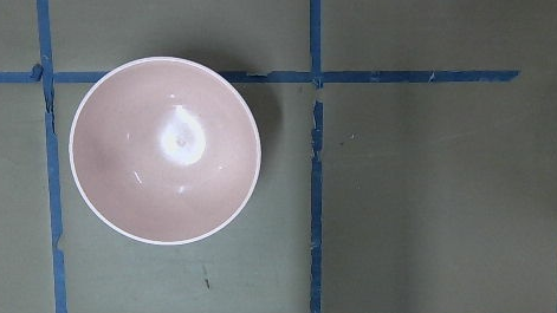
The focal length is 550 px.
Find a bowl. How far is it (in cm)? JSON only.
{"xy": [163, 144], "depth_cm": 49.1}
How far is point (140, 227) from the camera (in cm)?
44.9
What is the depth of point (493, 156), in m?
0.51
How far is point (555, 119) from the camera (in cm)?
50.3
